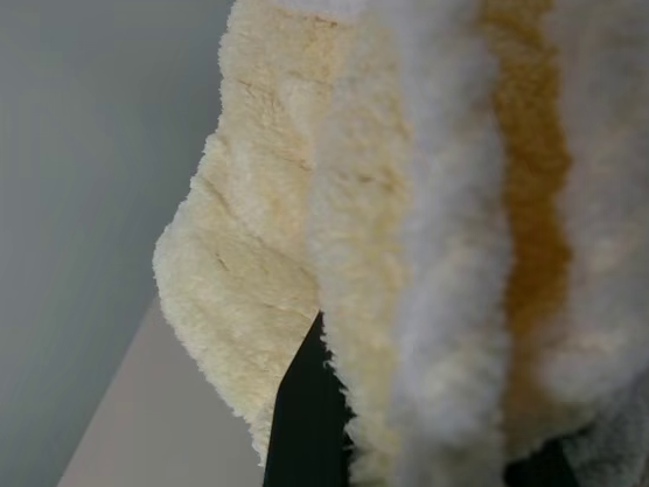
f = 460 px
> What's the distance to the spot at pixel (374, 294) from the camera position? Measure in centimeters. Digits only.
6.3
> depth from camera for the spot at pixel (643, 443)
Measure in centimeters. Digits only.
7.2
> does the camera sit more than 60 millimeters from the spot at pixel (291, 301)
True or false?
True
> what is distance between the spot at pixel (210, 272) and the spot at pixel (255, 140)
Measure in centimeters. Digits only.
3.8
